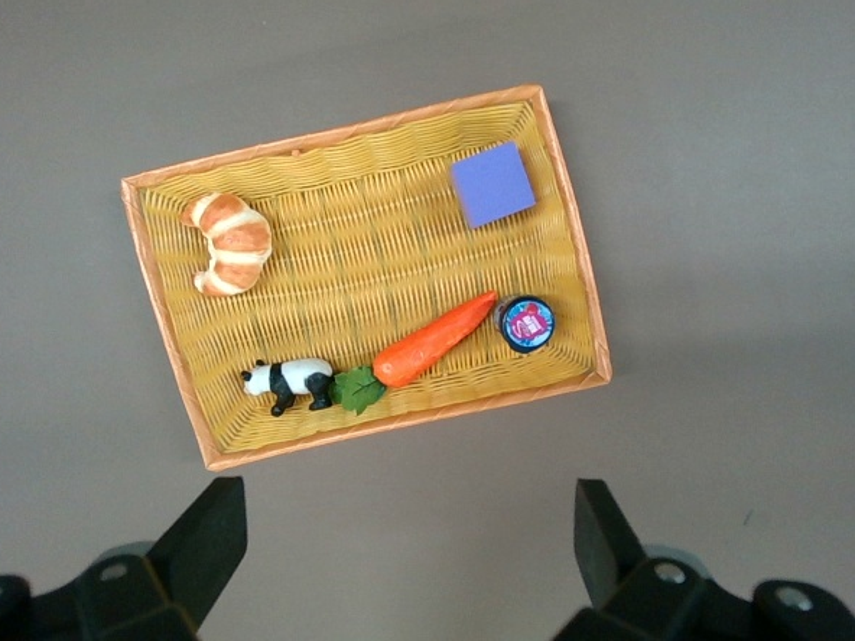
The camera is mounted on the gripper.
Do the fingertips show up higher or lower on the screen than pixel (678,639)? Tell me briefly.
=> In the camera image, the fingertips appear higher than pixel (678,639).
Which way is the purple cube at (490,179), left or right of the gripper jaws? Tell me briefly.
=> Right, I think.
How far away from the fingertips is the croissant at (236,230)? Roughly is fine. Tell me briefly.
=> That's about 17 inches.
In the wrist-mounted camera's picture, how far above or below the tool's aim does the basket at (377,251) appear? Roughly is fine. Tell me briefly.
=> Looks like 3 inches up.
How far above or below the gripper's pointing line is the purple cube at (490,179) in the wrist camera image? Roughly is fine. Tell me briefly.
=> You need 6 inches up.
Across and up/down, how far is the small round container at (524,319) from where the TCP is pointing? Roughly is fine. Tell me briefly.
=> The move is 3 inches right and 1 inch up.
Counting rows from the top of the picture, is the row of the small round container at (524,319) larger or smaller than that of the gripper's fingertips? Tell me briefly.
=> The row number is smaller for the small round container at (524,319).
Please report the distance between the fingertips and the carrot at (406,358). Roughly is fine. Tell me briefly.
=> I'd put it at 15 inches.
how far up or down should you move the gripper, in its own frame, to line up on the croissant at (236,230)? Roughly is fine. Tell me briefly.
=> Move the gripper 4 inches up.
